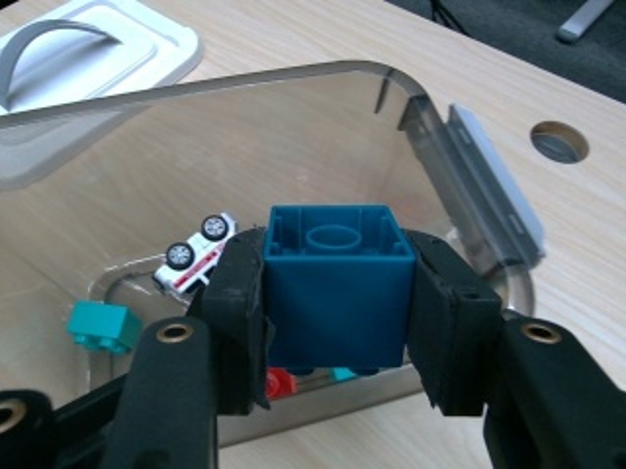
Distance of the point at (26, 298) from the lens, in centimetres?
23.3 cm from the camera.

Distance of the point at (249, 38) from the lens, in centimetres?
43.5 cm from the camera.

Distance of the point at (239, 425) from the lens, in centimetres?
13.3 cm from the camera.

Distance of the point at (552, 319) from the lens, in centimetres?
29.4 cm from the camera.

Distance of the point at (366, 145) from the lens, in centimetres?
25.6 cm from the camera.

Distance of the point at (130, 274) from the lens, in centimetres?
29.5 cm from the camera.

